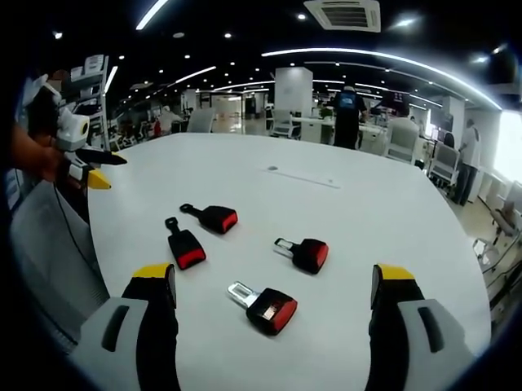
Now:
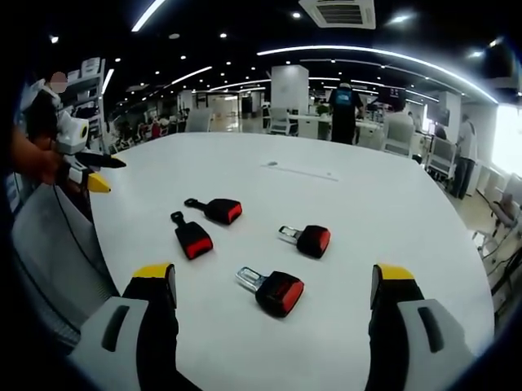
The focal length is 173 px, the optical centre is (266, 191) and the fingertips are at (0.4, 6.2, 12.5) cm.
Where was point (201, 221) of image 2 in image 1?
[195, 230]
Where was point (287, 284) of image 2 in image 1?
[279, 303]
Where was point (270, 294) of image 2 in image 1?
[261, 312]
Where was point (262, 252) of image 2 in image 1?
[256, 265]
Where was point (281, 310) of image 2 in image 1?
[272, 329]
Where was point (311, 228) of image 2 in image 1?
[309, 241]
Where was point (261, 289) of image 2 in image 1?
[252, 306]
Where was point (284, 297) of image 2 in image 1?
[275, 316]
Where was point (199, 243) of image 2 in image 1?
[191, 253]
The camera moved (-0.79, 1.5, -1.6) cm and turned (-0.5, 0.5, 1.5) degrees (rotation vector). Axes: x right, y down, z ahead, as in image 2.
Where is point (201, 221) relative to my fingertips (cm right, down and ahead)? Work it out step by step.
Match in image 1: (195, 230)
Lens distortion: small
Corrected for the turn = (195, 230) rotated by (0.5, -0.5, -1.5) degrees = (194, 230)
Parallax in y = 230 - 221 = 9 px, too small to triangulate
Depth ≈ 35.2 cm
Right of the camera ≈ -14.3 cm
Down from the camera ≈ 6.6 cm
Offset = (right, down, depth) - fingertips = (-14.3, 6.6, 35.2) - (0.4, 6.2, 12.5) = (-14.7, 0.4, 22.7) cm
Would the fingertips close on that exact spot? no
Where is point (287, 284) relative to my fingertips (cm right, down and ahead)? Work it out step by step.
Match in image 1: (279, 303)
Lens distortion: too large to triangulate
Depth ≈ 18.8 cm
Right of the camera ≈ 2.5 cm
Down from the camera ≈ 11.4 cm
Offset = (right, down, depth) - fingertips = (2.5, 11.4, 18.8) - (0.4, 6.2, 12.5) = (2.1, 5.2, 6.3) cm
Would the fingertips close on that exact spot? no
